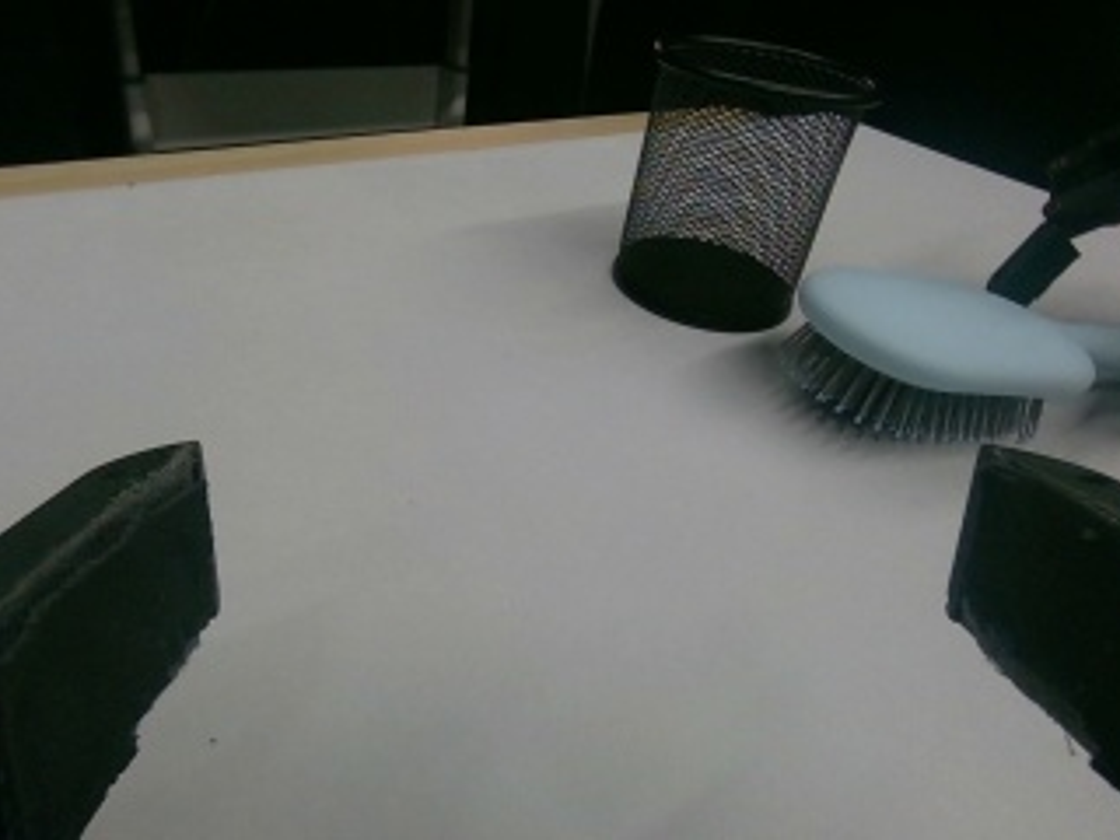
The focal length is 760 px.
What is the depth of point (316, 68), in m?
1.632
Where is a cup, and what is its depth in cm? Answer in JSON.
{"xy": [757, 103], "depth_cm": 27.0}
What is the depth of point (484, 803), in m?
0.149
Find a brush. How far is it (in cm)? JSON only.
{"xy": [932, 365], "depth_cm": 24.1}
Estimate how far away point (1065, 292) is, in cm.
41.1
